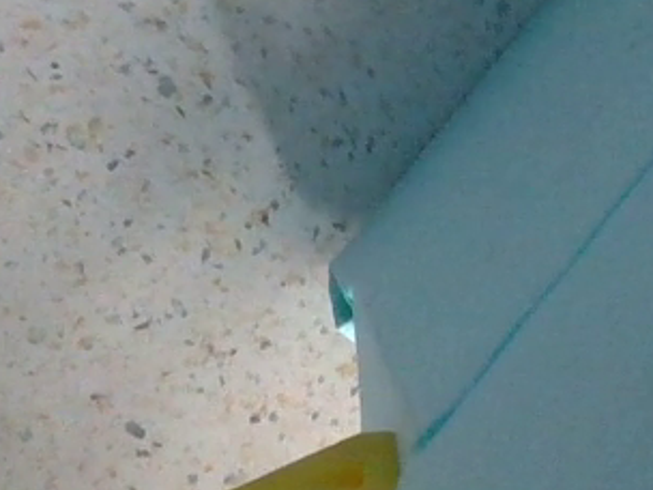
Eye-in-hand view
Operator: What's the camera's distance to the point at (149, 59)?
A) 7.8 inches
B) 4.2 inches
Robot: A
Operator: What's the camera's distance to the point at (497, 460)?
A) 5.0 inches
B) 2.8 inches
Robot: B
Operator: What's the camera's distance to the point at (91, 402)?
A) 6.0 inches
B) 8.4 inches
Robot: B
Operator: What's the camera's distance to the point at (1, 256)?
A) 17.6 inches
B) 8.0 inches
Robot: B
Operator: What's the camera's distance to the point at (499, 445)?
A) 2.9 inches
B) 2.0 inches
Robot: A
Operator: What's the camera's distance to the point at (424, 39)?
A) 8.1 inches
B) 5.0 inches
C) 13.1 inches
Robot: A
